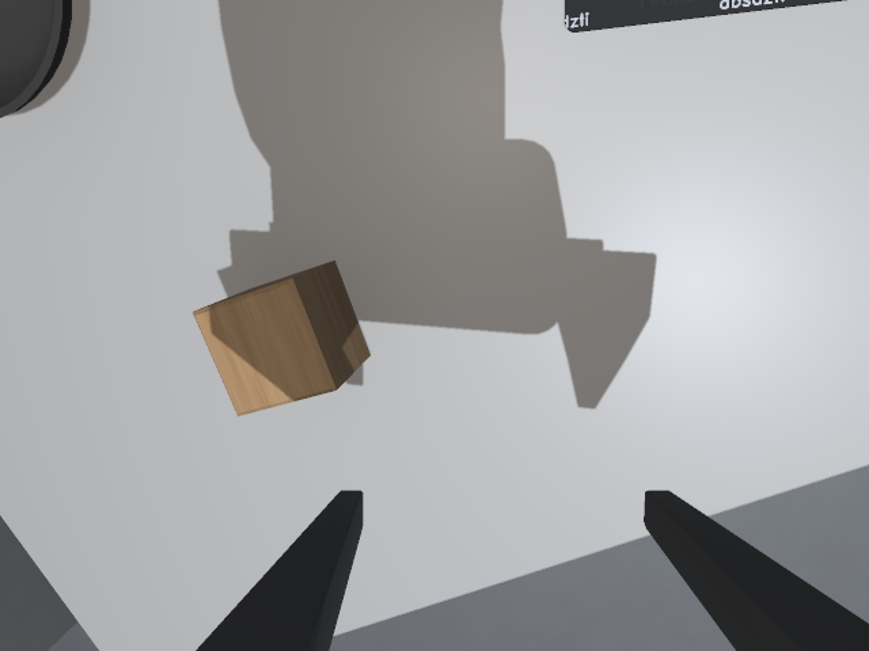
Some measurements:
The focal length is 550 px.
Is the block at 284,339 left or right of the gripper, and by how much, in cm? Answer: 6.7cm left
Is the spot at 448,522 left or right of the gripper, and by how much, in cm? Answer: 1.3cm left
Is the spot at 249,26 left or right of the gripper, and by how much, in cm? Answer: 8.3cm left
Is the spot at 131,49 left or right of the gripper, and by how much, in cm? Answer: 12.9cm left
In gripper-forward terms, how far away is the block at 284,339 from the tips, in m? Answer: 0.032m
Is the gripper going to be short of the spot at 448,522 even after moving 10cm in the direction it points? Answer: Nope
